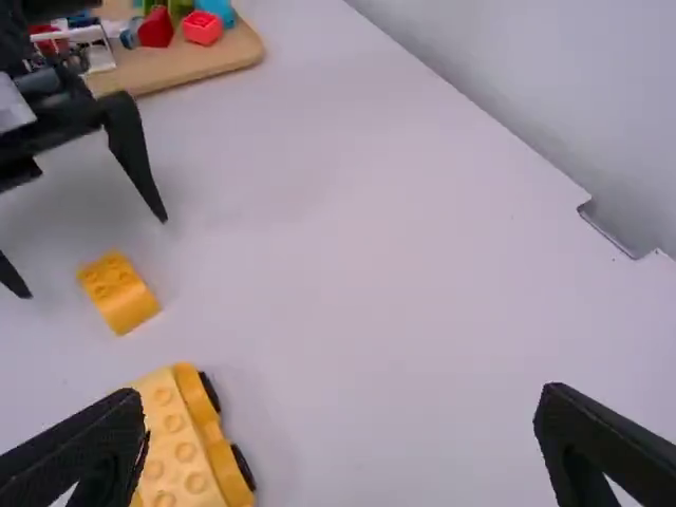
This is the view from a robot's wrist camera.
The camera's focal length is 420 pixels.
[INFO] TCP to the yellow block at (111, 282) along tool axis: 17.2 centimetres
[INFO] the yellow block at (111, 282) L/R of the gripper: Left
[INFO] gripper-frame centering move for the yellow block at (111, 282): 15.6 centimetres to the left, 6.3 centimetres down
